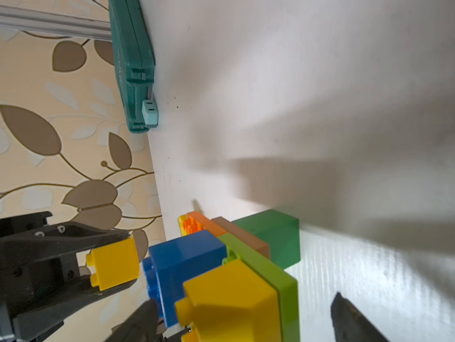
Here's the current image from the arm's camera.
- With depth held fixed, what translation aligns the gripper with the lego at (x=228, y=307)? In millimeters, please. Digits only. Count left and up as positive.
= 4, 20
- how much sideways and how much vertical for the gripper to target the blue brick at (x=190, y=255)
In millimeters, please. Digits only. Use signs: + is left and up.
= 27, 10
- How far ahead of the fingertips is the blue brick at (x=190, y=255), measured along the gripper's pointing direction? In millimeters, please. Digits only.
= 24
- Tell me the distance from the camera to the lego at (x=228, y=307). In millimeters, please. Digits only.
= 76
